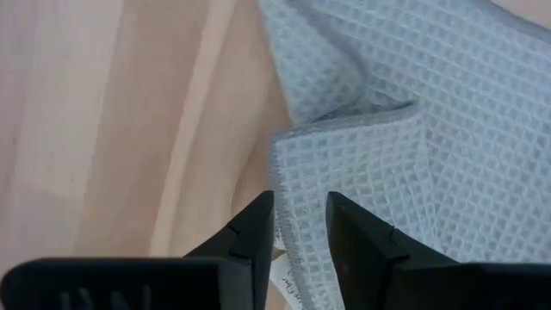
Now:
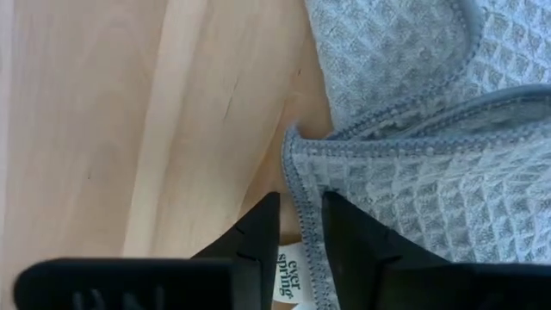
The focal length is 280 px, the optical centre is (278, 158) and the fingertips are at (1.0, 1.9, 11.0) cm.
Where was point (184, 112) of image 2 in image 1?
[202, 124]
